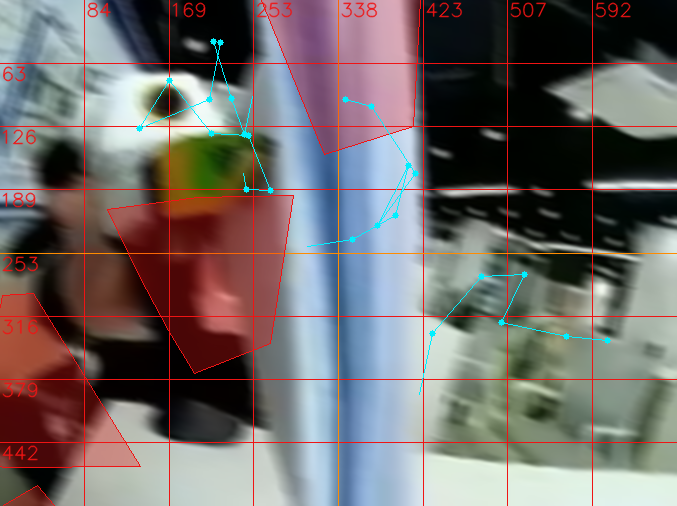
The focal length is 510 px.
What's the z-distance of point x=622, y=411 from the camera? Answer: 2.04 m.
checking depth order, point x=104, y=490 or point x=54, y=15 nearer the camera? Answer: Point x=104, y=490.
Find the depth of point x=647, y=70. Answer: 2.49 m.
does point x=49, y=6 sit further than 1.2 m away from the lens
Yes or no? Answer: Yes.
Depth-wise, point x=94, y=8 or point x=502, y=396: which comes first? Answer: Point x=502, y=396.
